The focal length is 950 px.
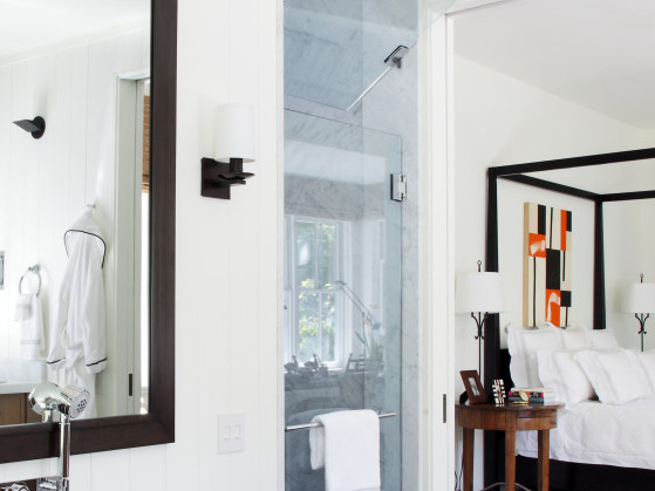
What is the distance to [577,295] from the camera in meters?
7.15

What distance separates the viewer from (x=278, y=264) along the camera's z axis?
2.91 m

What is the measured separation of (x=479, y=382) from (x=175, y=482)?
3.43m

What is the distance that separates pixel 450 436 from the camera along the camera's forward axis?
12.0ft

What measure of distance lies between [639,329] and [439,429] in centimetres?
491

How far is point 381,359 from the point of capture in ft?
11.1

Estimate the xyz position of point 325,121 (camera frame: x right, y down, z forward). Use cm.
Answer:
(-1, -41, 319)

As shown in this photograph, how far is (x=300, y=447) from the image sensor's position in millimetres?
2997

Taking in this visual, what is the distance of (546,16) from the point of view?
202 inches

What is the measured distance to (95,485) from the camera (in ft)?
7.49

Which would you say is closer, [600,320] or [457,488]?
[457,488]

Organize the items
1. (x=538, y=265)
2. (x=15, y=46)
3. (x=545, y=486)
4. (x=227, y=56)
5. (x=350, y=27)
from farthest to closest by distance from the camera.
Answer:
(x=538, y=265) > (x=545, y=486) > (x=350, y=27) > (x=227, y=56) > (x=15, y=46)

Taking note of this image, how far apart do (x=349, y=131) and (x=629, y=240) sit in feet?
17.8

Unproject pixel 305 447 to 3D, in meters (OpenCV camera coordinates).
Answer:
(-0.07, 0.65, 3.02)

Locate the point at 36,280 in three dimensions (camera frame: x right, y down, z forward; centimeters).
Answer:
(-69, 8, 220)

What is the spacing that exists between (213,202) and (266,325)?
42cm

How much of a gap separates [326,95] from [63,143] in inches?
44.0

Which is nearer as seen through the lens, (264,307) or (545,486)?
(264,307)

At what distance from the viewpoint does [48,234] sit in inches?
88.2

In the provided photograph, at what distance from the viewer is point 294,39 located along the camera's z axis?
10.0ft

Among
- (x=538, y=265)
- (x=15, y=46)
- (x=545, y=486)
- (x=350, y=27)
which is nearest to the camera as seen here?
(x=15, y=46)

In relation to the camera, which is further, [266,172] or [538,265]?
[538,265]

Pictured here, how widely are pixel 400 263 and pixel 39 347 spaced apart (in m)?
1.61
